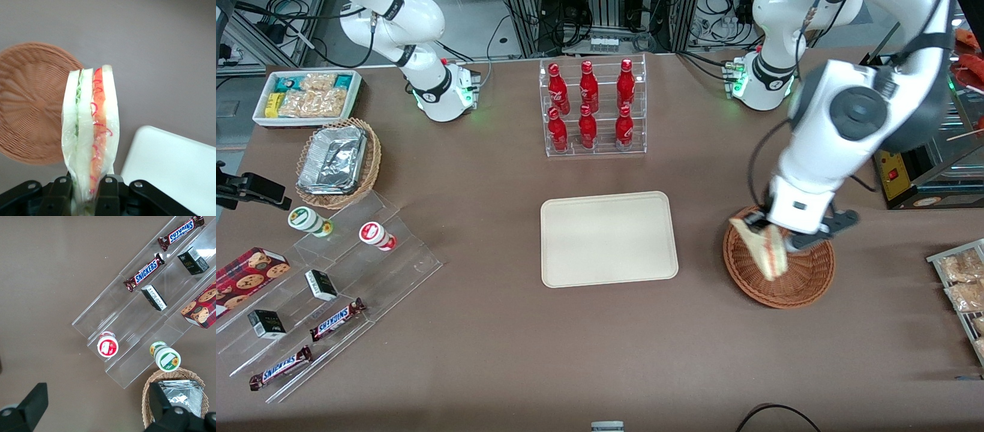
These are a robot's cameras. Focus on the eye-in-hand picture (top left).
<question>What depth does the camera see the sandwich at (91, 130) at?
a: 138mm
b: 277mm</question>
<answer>a</answer>
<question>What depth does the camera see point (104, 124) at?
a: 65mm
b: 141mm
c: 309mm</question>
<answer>b</answer>
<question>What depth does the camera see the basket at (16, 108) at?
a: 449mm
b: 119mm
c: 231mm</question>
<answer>a</answer>
